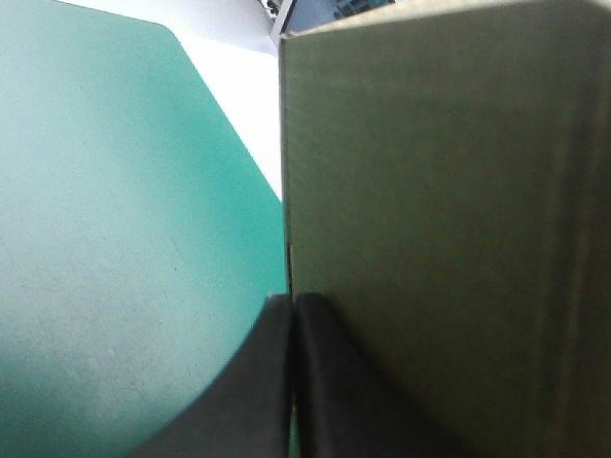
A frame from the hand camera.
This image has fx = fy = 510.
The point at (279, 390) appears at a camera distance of 7.9 centimeters.
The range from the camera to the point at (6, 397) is 35.6 centimeters.
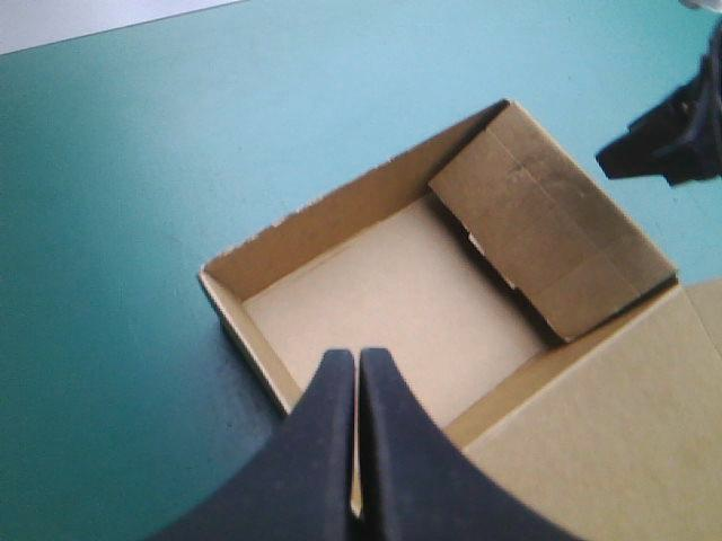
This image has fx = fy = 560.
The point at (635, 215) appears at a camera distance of 52.0 centimeters.
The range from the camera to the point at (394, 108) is 54.4 centimeters.
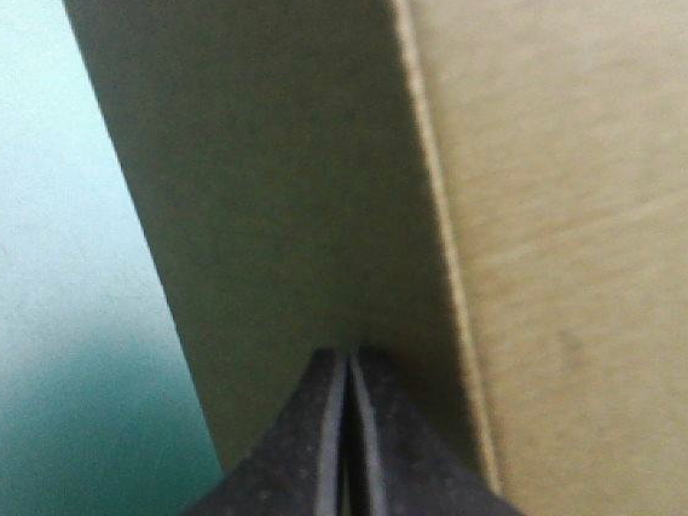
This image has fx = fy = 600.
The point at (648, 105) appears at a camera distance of 9.8 centimeters.
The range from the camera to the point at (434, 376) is 10.6 centimeters.
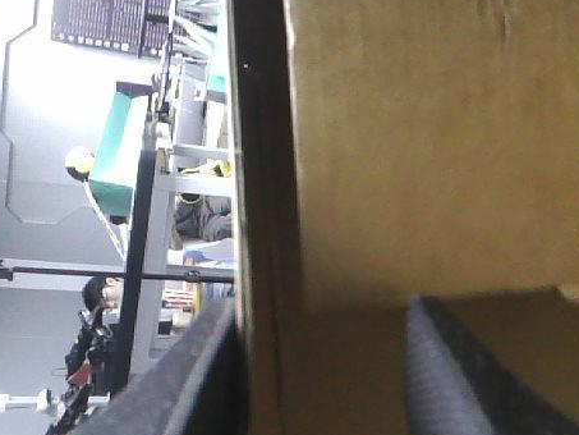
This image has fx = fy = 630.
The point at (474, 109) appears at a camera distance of 13.0 centimeters.
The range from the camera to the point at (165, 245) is 123.2 centimeters.
